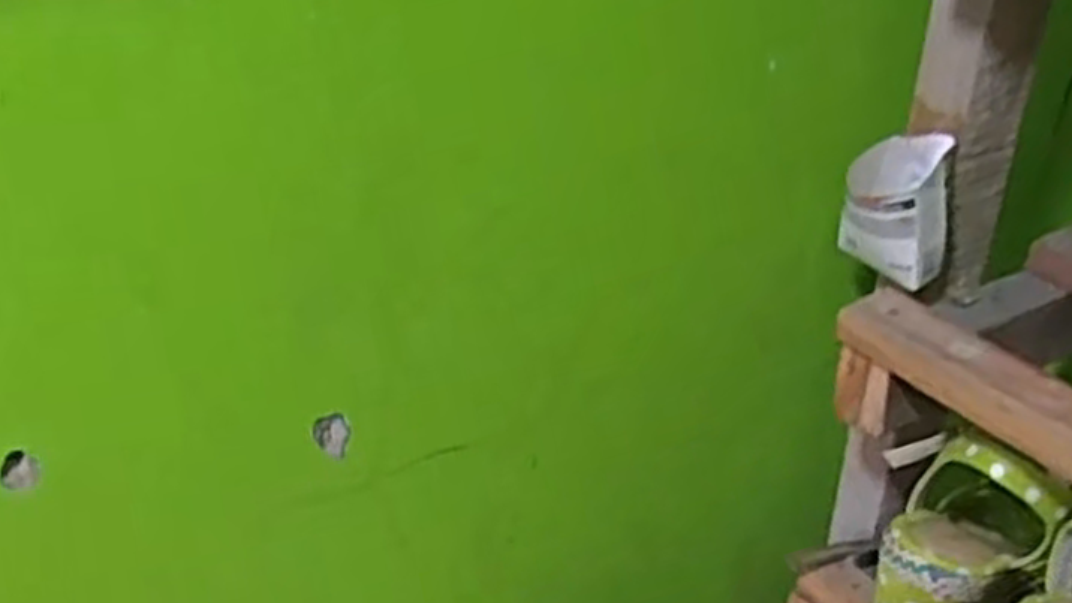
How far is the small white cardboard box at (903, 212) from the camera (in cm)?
65.1
